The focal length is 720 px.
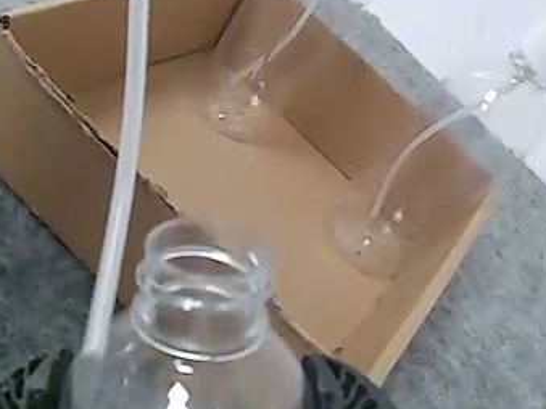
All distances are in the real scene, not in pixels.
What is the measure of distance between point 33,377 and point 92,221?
16.5cm

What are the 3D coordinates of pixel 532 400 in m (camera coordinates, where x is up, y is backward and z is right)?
(-0.110, -0.419, 0.144)

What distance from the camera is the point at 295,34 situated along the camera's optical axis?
0.370 meters

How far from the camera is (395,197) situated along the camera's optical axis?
0.387m

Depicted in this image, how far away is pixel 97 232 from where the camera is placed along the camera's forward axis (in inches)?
10.83

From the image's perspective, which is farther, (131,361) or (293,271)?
(293,271)

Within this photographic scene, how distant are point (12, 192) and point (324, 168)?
185 mm

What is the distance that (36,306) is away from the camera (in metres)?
0.266

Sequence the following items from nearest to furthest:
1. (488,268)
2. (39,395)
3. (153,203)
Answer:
1. (39,395)
2. (153,203)
3. (488,268)

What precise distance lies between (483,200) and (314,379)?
0.263m

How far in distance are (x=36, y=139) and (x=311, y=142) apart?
188 mm

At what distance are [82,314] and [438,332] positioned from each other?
0.703 feet

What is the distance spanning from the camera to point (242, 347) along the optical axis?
0.113m

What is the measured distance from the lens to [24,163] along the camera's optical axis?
27.8 centimetres

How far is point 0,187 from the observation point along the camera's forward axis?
28.8 cm

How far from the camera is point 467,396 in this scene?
392mm

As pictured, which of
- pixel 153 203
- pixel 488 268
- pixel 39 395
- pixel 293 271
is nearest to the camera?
pixel 39 395

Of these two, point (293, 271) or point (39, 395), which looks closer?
point (39, 395)

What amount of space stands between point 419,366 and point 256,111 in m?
0.162

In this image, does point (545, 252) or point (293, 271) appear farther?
point (545, 252)

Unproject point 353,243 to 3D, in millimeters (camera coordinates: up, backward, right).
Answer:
(-21, -387, 42)

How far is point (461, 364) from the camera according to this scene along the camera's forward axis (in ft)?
1.327

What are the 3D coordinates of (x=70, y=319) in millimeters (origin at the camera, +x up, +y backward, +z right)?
(-44, -271, -77)
